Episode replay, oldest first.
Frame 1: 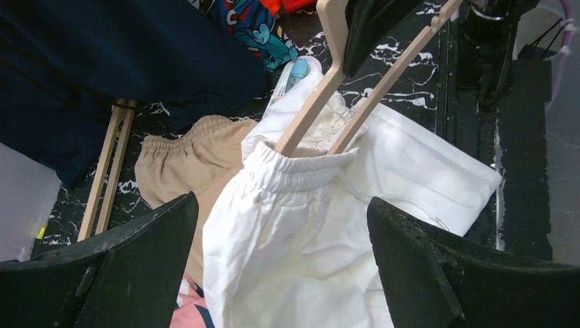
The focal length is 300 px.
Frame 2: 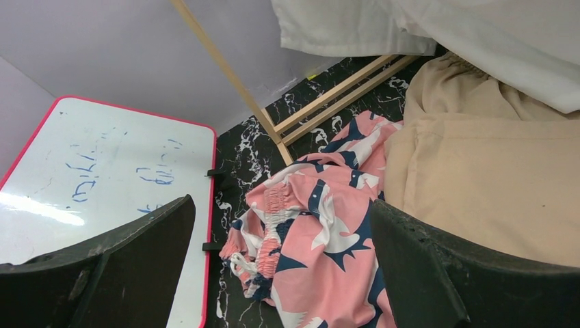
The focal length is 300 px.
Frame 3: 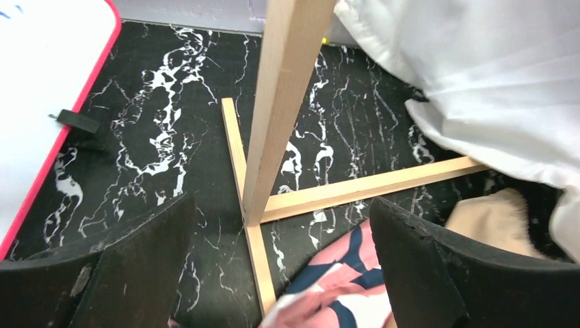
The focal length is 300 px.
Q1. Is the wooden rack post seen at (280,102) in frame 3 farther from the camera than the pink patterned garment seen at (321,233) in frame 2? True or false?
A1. False

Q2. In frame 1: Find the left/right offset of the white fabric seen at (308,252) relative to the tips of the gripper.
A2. 1.1 inches right

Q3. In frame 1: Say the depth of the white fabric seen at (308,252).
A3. About 12.4 inches

